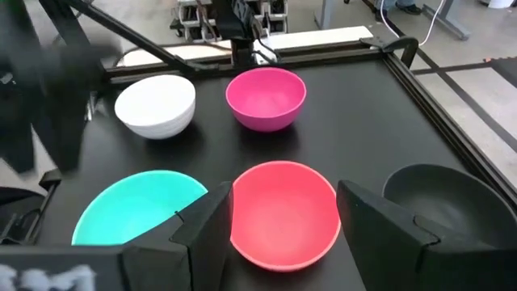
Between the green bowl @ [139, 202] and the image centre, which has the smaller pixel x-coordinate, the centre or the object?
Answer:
the object
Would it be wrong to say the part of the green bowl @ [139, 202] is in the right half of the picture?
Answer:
yes
